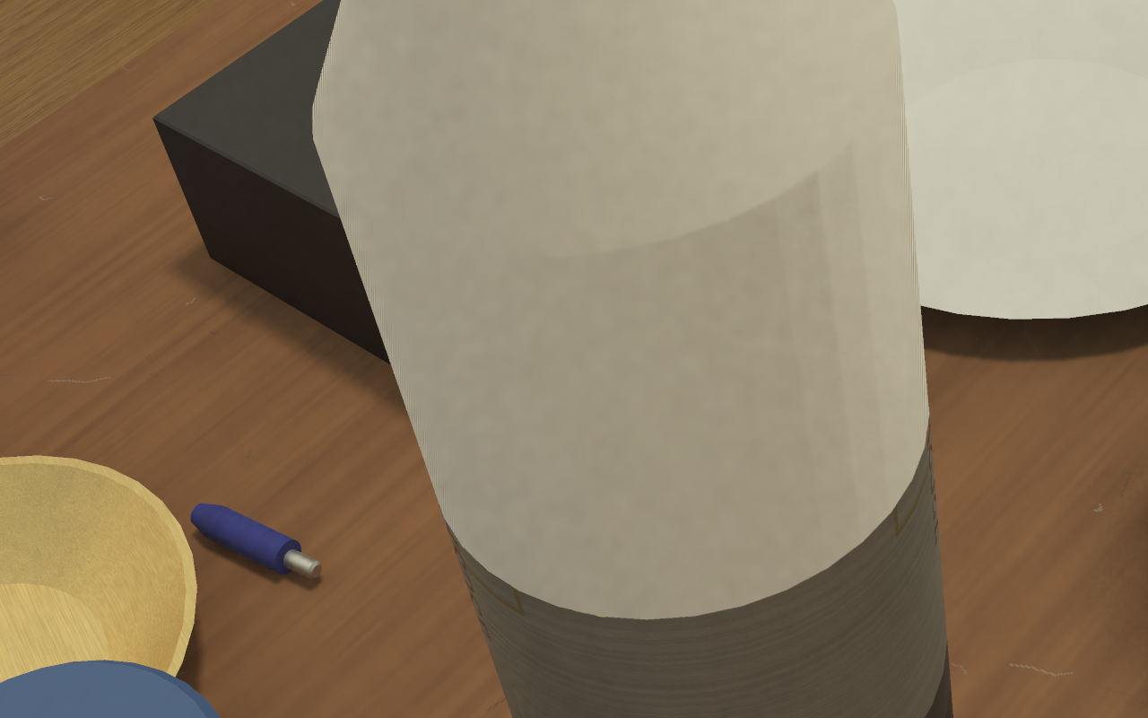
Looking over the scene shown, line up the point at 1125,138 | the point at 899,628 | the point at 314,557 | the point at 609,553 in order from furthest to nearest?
the point at 1125,138 → the point at 314,557 → the point at 899,628 → the point at 609,553

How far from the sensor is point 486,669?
19.75 inches

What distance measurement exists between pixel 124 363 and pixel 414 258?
1.227ft

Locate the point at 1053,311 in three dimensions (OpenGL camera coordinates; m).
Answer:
(0.134, 0.013, -0.536)

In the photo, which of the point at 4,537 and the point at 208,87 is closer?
the point at 4,537

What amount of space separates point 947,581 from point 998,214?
14.1 cm

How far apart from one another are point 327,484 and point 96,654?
0.270 feet

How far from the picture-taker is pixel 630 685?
0.320 meters

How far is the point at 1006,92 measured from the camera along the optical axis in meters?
0.629

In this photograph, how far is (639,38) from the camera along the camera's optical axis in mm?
245

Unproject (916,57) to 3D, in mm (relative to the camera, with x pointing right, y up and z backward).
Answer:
(115, 101, -642)

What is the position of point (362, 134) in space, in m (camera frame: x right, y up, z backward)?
(-0.029, 0.031, -0.266)

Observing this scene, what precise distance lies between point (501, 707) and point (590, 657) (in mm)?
180

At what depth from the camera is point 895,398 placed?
300mm

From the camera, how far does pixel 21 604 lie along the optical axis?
1.783ft

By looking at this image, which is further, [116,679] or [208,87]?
[208,87]

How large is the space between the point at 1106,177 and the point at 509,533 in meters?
0.346

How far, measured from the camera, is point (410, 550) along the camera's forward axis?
21.13 inches

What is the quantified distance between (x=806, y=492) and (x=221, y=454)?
12.57 inches

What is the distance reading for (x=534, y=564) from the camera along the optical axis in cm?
30.6

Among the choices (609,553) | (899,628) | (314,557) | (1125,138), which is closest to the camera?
(609,553)

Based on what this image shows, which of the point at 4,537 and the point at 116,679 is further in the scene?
the point at 4,537

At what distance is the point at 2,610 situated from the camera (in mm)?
543
